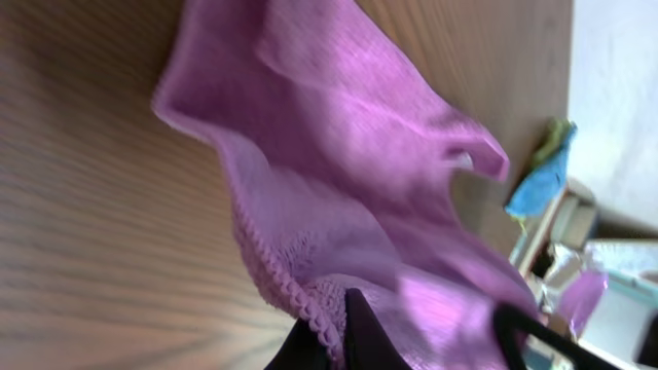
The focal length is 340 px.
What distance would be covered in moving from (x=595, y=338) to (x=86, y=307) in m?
2.615

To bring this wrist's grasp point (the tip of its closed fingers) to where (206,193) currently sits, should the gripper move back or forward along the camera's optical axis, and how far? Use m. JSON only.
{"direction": "forward", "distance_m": 0.068}

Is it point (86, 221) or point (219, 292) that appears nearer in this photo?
point (86, 221)

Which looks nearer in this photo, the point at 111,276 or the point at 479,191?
the point at 111,276

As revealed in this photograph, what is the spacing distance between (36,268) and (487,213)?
21.87 inches

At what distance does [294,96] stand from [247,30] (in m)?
0.042

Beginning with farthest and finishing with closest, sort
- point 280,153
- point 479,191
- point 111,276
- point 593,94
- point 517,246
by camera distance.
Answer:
point 517,246, point 593,94, point 479,191, point 280,153, point 111,276

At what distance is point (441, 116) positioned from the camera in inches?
10.74

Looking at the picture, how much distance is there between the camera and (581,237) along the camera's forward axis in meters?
1.098

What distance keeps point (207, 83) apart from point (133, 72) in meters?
0.029

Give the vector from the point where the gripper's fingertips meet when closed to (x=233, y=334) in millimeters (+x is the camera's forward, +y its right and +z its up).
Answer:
(118, -62, -62)

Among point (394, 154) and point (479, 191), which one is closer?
point (394, 154)

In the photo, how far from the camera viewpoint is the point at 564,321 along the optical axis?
1478 millimetres

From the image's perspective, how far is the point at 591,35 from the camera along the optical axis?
53.1 cm

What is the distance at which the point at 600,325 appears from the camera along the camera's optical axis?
1.957 meters

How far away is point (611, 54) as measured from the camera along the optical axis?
55.3cm

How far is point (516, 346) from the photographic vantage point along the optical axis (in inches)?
8.81

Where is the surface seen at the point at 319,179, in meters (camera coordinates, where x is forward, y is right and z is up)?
(0.212, -0.008, 0.004)

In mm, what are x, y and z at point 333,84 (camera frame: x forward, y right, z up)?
(194, 1, 59)

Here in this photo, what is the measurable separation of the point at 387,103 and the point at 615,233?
53.68 inches

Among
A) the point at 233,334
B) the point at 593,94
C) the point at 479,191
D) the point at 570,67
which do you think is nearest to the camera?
the point at 233,334

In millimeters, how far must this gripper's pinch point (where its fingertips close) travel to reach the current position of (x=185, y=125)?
93

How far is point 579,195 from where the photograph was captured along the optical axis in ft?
3.668

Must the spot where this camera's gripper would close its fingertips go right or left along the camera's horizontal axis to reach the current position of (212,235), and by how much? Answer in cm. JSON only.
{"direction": "left", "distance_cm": 6.2}

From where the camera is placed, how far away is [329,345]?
0.208ft

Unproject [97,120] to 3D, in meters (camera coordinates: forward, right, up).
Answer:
(0.120, -0.086, 0.024)

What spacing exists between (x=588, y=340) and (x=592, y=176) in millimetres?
1589
